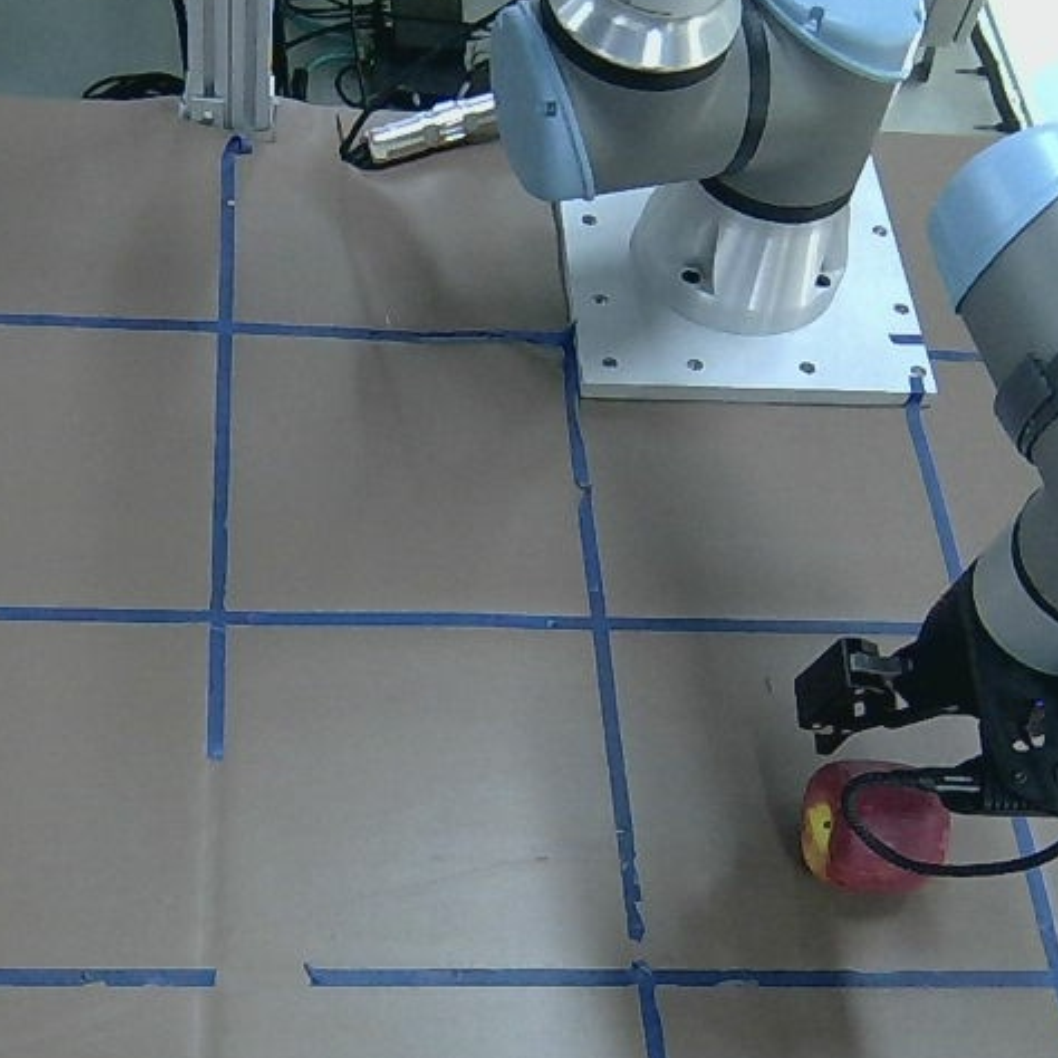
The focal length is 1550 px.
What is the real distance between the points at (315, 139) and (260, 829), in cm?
58.9
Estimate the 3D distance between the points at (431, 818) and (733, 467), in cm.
34.5
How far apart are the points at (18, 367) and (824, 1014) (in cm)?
66.6
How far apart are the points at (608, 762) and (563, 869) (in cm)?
7.8
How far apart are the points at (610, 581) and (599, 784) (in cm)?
14.7
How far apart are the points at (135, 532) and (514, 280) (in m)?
0.354
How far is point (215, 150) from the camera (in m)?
1.168
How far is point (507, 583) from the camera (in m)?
0.993
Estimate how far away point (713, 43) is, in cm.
88.3
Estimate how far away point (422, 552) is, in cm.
100.4
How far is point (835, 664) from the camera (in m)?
0.764
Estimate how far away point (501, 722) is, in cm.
94.4
